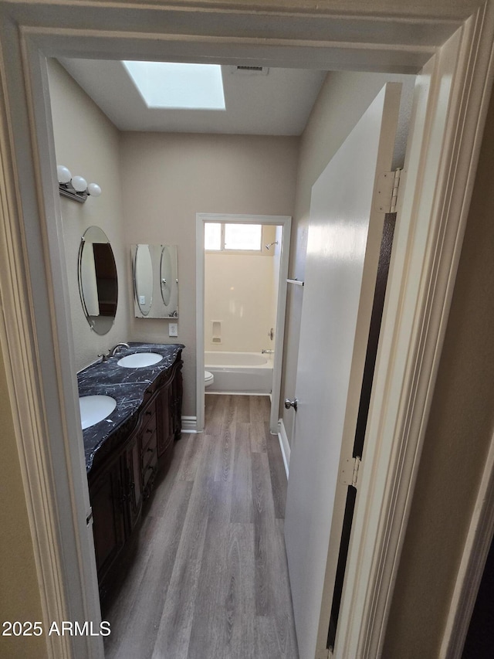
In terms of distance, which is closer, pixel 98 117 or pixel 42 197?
pixel 42 197

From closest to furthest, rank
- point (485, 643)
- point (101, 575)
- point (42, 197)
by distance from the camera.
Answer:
point (42, 197) → point (485, 643) → point (101, 575)

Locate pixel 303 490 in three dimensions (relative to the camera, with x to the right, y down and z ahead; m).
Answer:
(0.25, 0.72, 1.22)

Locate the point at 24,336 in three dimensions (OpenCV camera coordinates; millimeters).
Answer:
(-457, 14, 563)

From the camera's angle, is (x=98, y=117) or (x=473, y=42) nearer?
(x=473, y=42)

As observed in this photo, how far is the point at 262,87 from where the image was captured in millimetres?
1723

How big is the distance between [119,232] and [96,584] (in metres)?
2.36

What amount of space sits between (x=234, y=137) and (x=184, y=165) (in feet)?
1.60

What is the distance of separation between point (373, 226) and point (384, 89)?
313 millimetres

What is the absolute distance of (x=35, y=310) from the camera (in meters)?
0.58

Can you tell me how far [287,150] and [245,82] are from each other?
0.76 meters

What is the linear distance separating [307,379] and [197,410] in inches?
72.2

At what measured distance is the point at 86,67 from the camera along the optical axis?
159 centimetres

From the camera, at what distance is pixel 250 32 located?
48cm

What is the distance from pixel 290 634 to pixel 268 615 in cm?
12

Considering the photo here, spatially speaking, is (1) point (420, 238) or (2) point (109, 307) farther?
(2) point (109, 307)

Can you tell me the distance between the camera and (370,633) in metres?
0.68

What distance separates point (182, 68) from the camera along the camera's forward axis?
1801 millimetres

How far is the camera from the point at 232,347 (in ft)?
14.3

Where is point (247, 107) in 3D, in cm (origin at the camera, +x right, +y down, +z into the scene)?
(0, -157, 194)

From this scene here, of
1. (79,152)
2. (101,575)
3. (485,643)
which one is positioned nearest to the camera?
(485,643)

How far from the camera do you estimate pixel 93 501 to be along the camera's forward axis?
1.11 meters

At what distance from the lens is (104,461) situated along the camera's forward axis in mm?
1187
